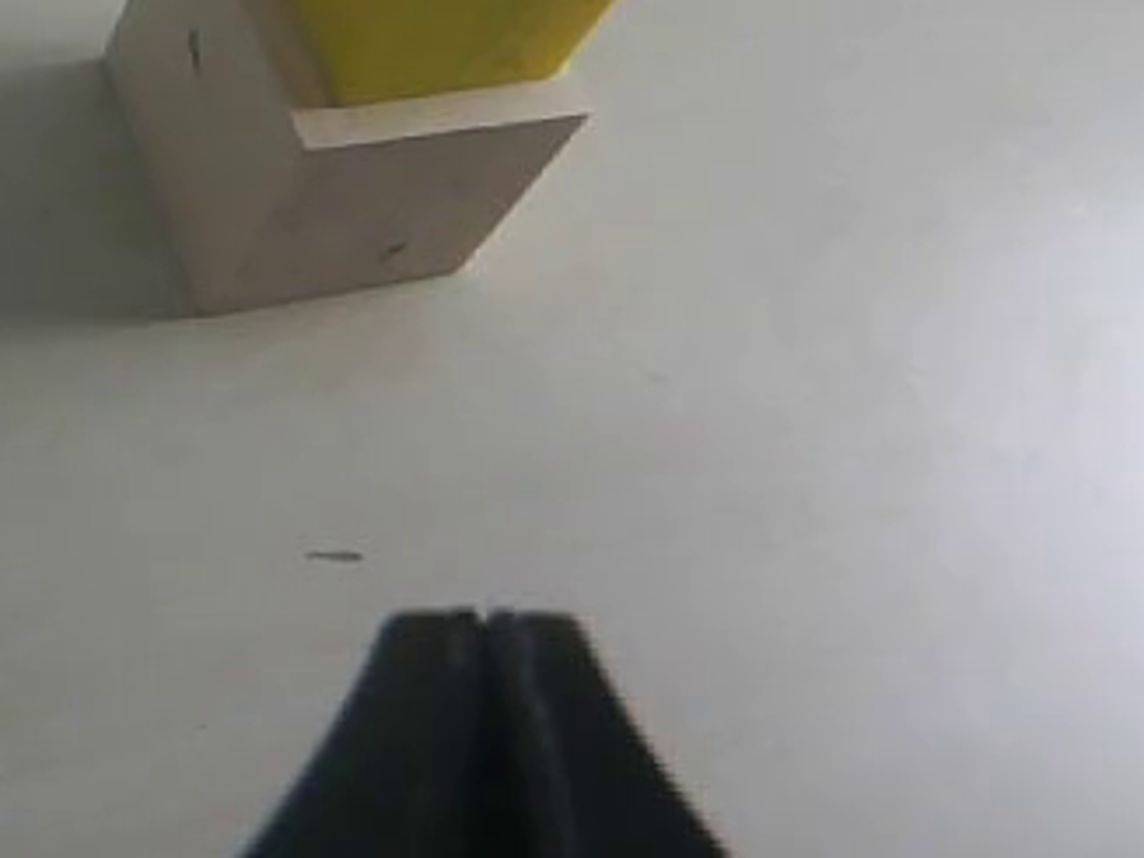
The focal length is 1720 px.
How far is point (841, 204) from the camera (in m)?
0.549
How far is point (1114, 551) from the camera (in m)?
0.522
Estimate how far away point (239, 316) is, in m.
0.436
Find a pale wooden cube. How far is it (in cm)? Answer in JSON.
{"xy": [288, 194], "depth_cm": 38.6}
